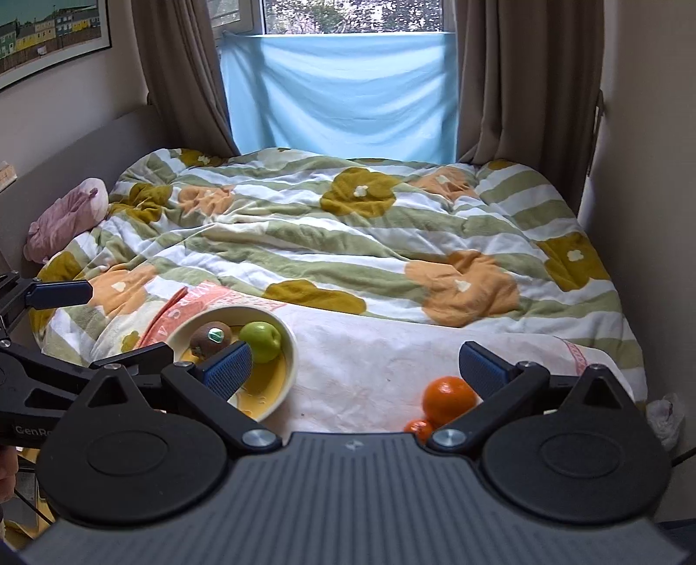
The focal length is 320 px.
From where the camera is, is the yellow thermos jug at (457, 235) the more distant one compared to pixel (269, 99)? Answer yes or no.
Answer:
I can't find the yellow thermos jug in this picture.
What's the camera depth reading for pixel (125, 253) (mm)? Answer in a sentence.
Answer:
I'd say 879 mm.
Can you see a bowl? Answer yes or no.
Answer:
yes
Say which is more distant from the camera: pixel (438, 108) or pixel (292, 395). Tell me briefly.
Answer:
Pixel (438, 108), by depth.
At which pixel can you see the striped flowered quilt, and how far away, in mm?
Answer:
(348, 226), 937 mm
